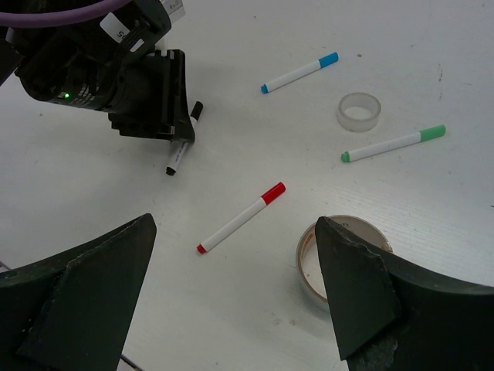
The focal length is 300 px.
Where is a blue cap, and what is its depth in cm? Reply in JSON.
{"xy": [332, 58], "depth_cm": 44.0}
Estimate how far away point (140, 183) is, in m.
0.406
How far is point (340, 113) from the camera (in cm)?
37.9
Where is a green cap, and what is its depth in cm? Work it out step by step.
Location: (436, 131)
Edges: (421, 136), (445, 129)
Size in pixels = sqrt((445 - 421)**2 + (136 - 129)**2) = 25 px
Actual size ~ 2.9 cm
Distance from the camera = focal length * actual size / size in pixels = 300 * 2.9 / 25 = 34.8 cm
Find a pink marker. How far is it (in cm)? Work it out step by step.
Location: (272, 195)
Edges: (199, 251), (284, 185)
Size in pixels = sqrt((284 - 199)**2 + (251 - 185)**2) = 108 px
Actual size ~ 12.3 cm
Distance from the camera = focal length * actual size / size in pixels = 300 * 12.3 / 108 = 34.2 cm
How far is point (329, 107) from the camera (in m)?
0.407
